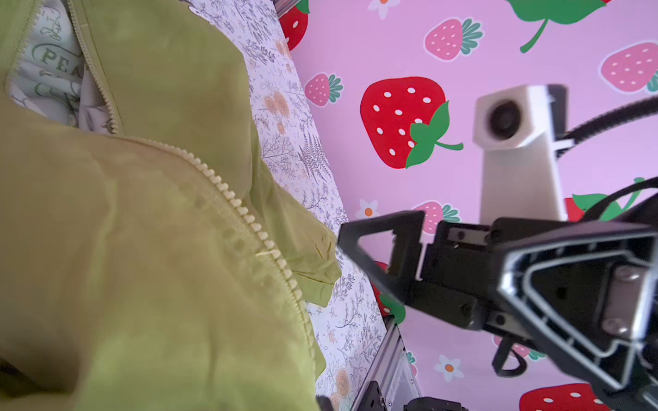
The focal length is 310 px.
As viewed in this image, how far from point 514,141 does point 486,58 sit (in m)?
0.495

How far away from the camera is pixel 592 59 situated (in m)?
0.545

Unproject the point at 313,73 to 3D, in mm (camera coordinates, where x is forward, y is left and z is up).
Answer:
(745, 40, 281)

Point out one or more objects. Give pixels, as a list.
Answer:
- zipper teeth (249, 220)

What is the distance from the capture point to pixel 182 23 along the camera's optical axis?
283 millimetres

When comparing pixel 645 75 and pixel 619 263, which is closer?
pixel 619 263

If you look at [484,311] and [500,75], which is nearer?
[484,311]

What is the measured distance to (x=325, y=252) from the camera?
43.5 cm

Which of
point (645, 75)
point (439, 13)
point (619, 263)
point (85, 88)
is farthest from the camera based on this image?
point (439, 13)

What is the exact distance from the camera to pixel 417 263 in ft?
0.761

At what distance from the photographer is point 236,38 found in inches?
20.13

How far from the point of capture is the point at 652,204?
20.1 cm

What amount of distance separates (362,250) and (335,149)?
1.841 ft

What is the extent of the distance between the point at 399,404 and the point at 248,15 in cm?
74.7

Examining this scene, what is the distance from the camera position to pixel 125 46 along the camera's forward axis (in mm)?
260

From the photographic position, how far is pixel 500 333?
18.8 centimetres

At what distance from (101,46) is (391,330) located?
66.9cm

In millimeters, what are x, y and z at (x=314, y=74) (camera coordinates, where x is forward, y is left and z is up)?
(744, 37, 278)
